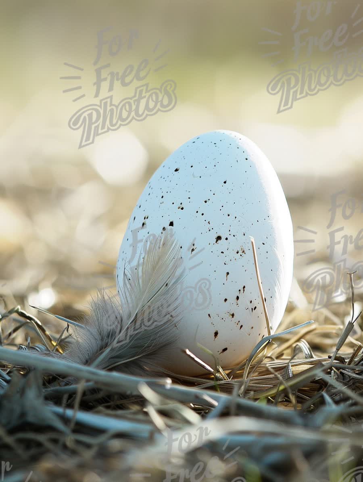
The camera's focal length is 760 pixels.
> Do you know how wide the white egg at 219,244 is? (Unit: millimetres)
41 millimetres.
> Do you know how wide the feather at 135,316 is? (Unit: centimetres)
2.1 centimetres.
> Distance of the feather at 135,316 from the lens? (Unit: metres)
0.169 metres.
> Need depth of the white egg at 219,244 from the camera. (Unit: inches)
6.9 inches.
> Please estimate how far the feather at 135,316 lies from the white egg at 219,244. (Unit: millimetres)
26 millimetres.
